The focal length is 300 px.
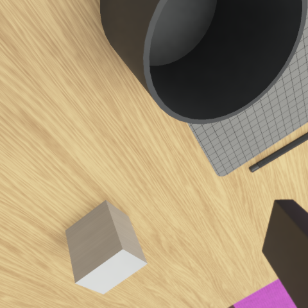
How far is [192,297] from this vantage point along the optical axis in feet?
1.804

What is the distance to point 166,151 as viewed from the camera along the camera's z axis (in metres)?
0.307

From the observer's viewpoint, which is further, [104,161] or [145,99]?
[104,161]

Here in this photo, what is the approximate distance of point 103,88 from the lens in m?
0.240

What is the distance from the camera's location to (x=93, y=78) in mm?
231

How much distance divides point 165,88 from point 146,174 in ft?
0.427

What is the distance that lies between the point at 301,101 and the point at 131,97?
19.1cm

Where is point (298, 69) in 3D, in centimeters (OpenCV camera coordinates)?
(13.8, -8.1, 30.5)

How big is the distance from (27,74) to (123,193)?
0.159 metres

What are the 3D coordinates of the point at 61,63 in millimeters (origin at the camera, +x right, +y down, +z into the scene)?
(-67, -66, 215)

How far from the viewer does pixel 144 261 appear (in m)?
0.298

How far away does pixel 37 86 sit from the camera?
0.218 meters

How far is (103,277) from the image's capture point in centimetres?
29.0

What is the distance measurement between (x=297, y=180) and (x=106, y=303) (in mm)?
326

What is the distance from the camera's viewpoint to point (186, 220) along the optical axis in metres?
0.394
